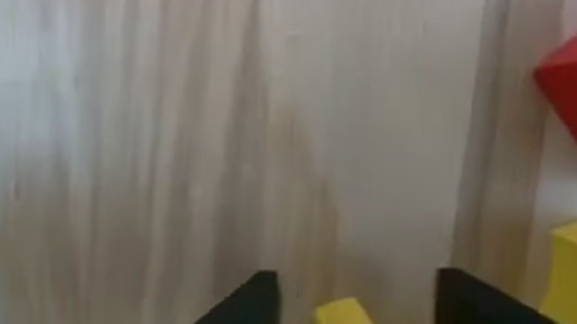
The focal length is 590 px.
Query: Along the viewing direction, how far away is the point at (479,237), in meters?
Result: about 0.117 meters
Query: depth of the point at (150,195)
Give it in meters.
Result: about 0.108 meters
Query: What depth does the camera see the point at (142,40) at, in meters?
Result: about 0.106 meters
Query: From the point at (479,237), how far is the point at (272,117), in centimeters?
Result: about 4.8 centimeters
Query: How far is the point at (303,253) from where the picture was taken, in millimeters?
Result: about 113 millimeters
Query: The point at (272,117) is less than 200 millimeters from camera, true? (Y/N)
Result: Y
